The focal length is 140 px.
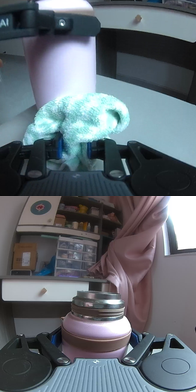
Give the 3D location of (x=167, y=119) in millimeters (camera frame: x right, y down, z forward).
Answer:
(134, 38, 239)

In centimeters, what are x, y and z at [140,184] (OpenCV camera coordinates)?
(1.9, 3.5, 4.8)

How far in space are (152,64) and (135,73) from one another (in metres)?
0.204

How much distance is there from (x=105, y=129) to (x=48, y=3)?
0.118m

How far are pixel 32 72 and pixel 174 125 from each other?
240mm

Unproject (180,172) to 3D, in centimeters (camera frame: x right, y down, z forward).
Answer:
(4.2, 3.5, 5.3)

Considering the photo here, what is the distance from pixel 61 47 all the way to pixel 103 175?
0.108m

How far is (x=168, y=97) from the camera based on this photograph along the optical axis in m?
0.306

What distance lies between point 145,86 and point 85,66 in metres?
1.338

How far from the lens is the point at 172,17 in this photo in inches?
19.45

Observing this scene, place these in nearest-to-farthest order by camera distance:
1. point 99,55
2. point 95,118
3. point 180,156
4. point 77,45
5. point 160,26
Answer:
point 95,118
point 77,45
point 180,156
point 160,26
point 99,55

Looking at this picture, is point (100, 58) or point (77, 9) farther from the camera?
point (100, 58)

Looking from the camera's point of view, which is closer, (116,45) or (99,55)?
(99,55)

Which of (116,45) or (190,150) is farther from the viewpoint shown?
(116,45)

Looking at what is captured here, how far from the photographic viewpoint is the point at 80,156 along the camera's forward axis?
11.1 cm

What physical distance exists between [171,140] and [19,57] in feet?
10.105

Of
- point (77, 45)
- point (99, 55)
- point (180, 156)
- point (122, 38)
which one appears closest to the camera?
point (77, 45)

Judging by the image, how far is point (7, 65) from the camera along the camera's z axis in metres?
2.331

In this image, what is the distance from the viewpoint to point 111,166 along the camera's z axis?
6.4cm

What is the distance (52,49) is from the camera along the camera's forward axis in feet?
0.387

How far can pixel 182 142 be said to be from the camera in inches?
7.48

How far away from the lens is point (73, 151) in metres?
0.106

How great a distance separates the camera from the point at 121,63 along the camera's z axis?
140.5 centimetres
